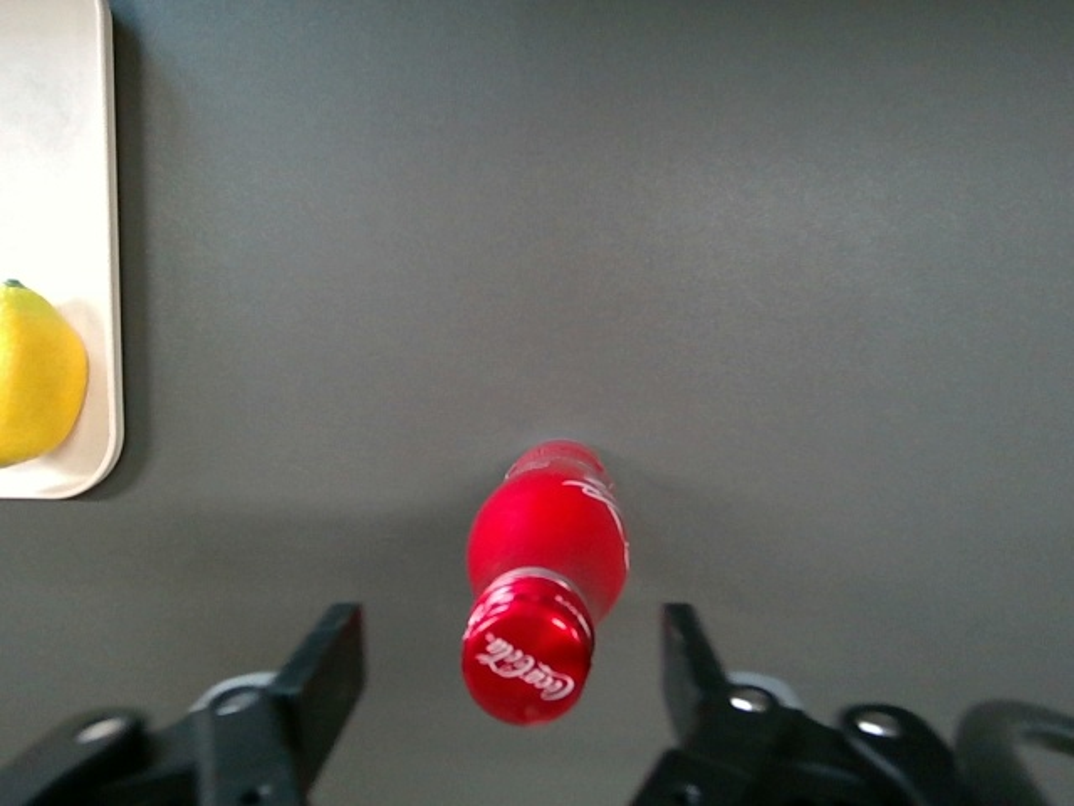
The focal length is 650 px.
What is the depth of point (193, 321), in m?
0.312
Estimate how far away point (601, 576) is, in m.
0.169
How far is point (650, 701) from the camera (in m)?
0.310
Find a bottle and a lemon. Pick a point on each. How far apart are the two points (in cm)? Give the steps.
Bottle: at (546, 573), depth ≈ 14.1 cm
Lemon: at (34, 373), depth ≈ 28.3 cm
Gap in the image plane ≈ 23.1 cm
Depth gap = 28.3 − 14.1 = 14.2 cm
Distance = √(gap in the image plane² + depth gap²) = √(23.1² + 14.2²) = 27.1 cm
